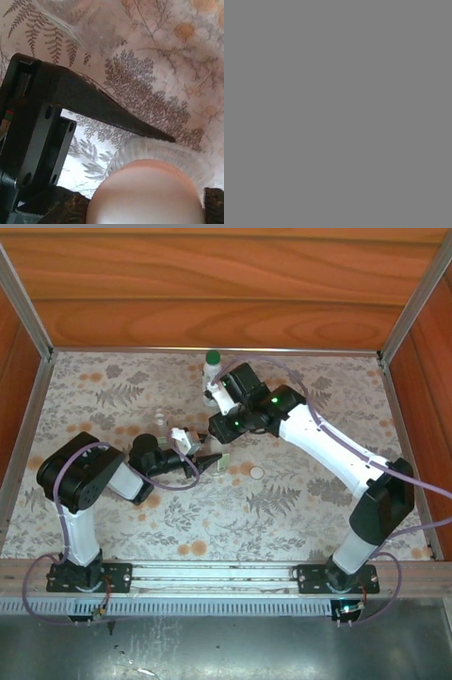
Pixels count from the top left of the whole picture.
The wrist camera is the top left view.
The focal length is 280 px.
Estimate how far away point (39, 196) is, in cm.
17.5
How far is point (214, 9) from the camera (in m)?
0.30
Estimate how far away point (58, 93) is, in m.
0.15
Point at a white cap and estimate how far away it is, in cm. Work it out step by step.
Pixel: (146, 223)
Opposite edges: (86, 219), (204, 219)
Size in pixels = 204 - 86 = 118 px
Physical size ~ 3.8 cm
Distance = focal length * physical size / size in pixels = 280 * 3.8 / 118 = 9.0 cm
